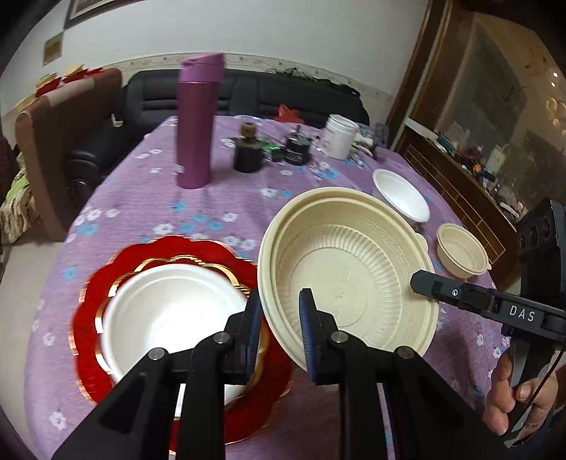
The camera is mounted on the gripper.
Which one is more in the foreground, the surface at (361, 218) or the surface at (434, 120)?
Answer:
The surface at (361, 218)
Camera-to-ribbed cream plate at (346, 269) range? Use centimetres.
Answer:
About 18.5 centimeters
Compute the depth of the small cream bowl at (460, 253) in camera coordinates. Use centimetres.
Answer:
About 37.9 centimeters
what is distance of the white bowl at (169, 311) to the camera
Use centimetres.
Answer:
About 18.1 centimeters
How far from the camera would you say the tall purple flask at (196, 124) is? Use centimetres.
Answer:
About 26.9 centimeters
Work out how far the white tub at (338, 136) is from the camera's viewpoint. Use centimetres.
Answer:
About 50.7 centimeters
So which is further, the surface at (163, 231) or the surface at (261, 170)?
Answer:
The surface at (261, 170)
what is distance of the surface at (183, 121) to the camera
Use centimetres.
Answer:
About 26.1 centimeters
